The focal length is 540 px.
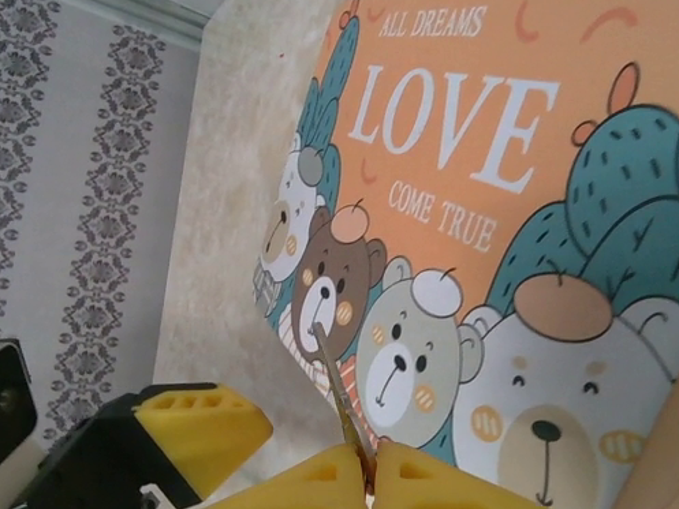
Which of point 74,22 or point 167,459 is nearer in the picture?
point 167,459

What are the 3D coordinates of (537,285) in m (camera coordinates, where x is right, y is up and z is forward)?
(0.040, -0.006, 0.105)

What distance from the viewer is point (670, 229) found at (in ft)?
0.278

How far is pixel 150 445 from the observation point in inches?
9.96

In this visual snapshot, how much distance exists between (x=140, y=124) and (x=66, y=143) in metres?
0.097

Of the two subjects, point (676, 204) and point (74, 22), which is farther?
point (74, 22)

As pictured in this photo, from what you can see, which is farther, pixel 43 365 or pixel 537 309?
pixel 43 365

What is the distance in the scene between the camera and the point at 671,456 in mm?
89

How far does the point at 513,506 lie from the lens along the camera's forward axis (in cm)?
6.7

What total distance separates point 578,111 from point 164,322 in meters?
0.623

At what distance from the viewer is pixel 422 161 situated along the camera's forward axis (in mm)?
144

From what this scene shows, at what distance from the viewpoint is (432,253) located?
13.5cm

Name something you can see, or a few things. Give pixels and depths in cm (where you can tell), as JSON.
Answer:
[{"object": "thin metal key", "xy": [336, 381]}, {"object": "box", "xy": [511, 212], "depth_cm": 11.5}]

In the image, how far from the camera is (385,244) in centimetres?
15.4

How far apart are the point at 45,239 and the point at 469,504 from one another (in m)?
0.726

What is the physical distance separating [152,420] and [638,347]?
22.1cm

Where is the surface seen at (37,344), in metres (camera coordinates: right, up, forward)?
(-0.372, -0.111, 0.669)

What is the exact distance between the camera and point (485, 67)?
12.8cm
